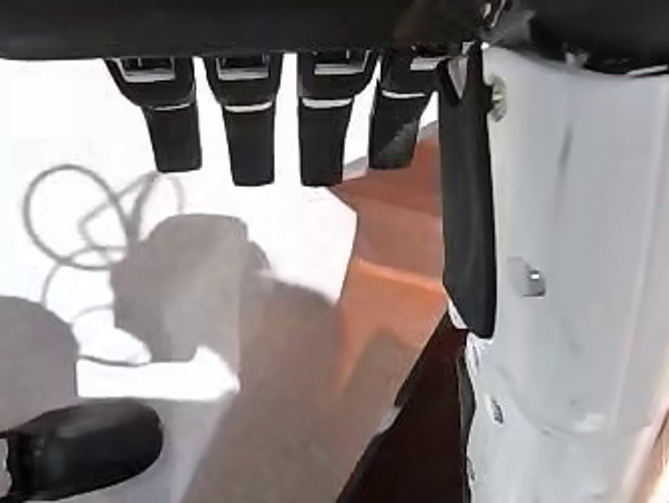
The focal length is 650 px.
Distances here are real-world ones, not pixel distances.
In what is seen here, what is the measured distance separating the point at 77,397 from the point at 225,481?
5.60 inches

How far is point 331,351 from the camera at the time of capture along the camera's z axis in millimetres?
592

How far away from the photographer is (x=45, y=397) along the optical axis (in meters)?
0.51

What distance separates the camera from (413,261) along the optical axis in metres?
0.64

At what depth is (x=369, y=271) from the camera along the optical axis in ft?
2.03

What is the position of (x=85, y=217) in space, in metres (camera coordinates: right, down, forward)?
(-0.219, -0.030, 0.545)

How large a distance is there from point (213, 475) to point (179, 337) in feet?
0.39

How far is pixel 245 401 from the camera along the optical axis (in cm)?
55.9

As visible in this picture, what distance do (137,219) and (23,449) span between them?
20.7cm

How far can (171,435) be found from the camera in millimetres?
535

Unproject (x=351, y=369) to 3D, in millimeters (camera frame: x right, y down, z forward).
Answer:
(14, 108, 594)

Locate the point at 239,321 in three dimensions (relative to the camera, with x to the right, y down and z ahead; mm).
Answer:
(-86, 63, 571)

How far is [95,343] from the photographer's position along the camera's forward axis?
20.84 inches

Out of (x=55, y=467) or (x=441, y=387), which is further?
(x=55, y=467)

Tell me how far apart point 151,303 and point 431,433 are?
30.3 centimetres

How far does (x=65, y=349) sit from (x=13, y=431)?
78mm

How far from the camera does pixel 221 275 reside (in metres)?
0.57

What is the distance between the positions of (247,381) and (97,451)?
137 mm

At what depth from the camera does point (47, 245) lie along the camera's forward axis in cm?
53.1
